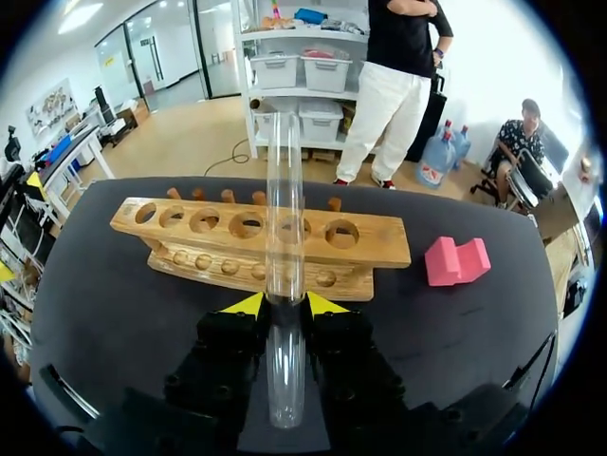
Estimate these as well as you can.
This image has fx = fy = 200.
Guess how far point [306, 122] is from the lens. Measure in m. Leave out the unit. 1.259
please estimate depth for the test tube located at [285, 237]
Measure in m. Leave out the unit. 0.099
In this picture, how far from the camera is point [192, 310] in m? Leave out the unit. 0.166
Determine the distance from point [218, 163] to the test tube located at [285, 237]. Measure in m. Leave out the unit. 1.658
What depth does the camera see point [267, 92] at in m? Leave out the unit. 1.096
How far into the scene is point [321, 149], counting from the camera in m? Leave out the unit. 1.484
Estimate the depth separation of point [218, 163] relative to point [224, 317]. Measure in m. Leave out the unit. 1.487
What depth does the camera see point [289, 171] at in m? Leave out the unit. 0.111
